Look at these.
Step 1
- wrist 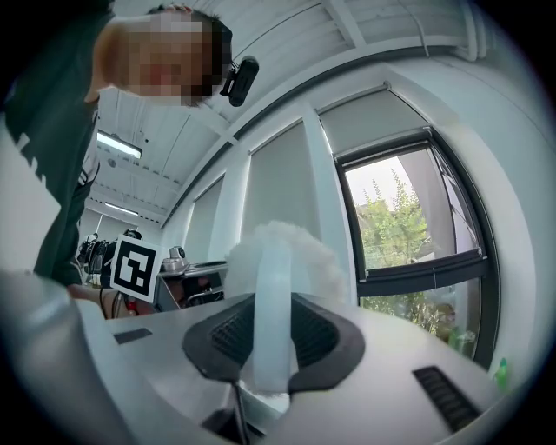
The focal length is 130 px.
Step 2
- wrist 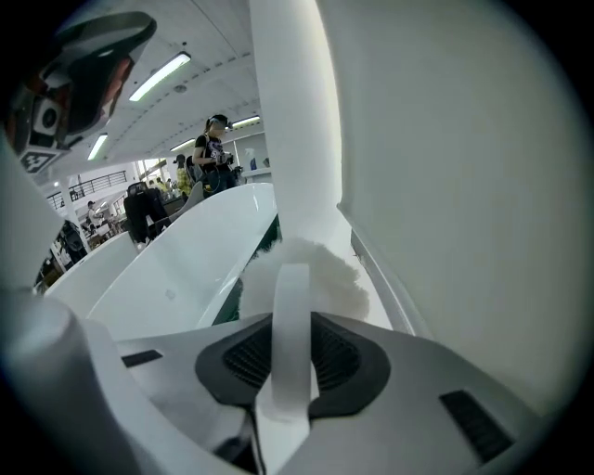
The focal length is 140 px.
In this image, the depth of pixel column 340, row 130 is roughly 26 cm.
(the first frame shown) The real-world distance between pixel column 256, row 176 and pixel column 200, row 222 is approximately 130 cm.
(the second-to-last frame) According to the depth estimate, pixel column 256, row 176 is 125 cm from the camera.
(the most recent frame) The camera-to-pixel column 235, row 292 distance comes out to 28 cm.
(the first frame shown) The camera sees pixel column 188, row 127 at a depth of 133 cm.
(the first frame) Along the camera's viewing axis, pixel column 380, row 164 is 71 cm out.
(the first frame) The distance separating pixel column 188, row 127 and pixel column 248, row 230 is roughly 169 cm.
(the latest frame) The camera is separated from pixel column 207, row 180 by 131 cm.
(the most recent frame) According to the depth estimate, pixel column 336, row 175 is 32 cm from the camera.
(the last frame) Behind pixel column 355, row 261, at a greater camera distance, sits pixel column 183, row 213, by 31 cm.
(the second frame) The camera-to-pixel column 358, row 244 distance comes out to 46 cm.
